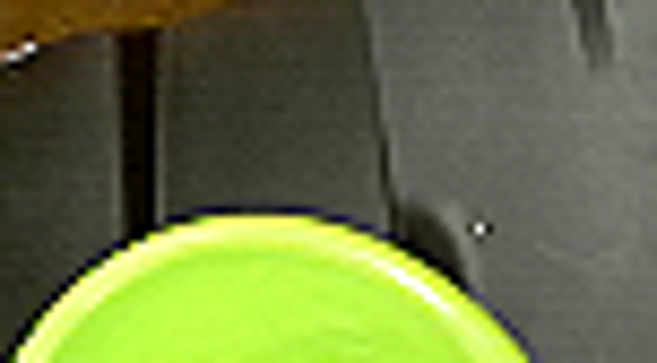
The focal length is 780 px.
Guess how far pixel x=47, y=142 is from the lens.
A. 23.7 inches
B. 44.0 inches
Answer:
A
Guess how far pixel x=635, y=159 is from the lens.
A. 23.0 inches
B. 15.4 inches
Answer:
B
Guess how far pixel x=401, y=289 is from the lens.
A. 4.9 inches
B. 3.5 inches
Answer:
A
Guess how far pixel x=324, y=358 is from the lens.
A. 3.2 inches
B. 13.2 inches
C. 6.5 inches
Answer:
C
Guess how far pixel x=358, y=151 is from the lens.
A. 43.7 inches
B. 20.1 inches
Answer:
B
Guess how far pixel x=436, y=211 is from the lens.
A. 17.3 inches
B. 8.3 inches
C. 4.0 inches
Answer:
A
